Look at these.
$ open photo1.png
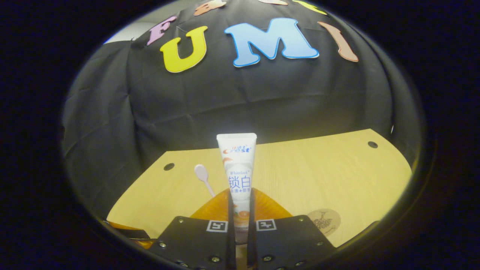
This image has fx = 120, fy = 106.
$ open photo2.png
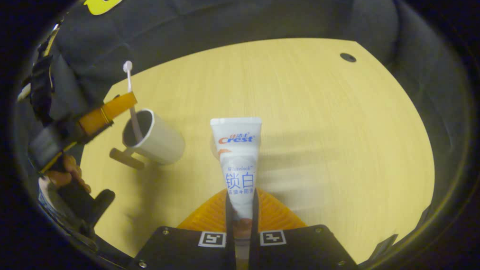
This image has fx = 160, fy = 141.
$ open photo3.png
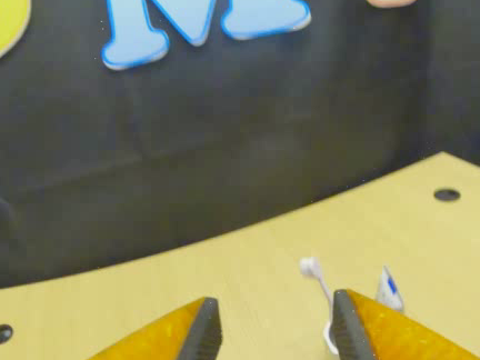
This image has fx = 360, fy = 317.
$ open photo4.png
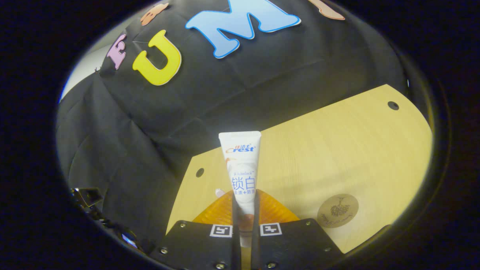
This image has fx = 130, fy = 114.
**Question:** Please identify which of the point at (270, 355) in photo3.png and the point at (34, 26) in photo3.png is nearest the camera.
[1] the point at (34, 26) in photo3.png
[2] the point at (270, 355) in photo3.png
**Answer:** [2]

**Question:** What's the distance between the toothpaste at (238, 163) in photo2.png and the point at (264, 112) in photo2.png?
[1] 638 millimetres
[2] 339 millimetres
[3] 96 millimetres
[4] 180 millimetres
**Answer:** [4]

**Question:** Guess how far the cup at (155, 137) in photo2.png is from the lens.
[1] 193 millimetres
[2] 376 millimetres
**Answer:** [1]

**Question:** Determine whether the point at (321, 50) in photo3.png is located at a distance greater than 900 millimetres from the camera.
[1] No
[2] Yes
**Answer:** [1]

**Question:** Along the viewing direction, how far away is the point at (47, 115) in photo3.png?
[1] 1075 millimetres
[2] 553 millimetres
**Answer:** [2]

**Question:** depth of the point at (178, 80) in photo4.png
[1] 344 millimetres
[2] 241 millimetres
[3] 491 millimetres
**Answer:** [3]

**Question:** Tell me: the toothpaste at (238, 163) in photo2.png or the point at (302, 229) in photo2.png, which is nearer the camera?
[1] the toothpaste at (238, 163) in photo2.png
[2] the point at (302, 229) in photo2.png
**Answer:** [2]

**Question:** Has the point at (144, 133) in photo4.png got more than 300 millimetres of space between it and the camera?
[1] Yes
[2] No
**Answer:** [1]

